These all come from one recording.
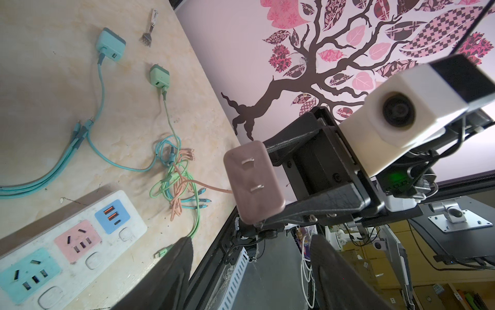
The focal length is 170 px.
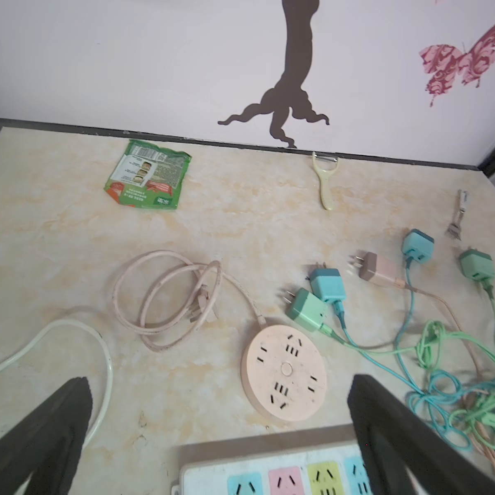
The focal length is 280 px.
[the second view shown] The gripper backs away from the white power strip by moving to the left.
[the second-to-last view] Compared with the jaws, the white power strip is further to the left in the image.
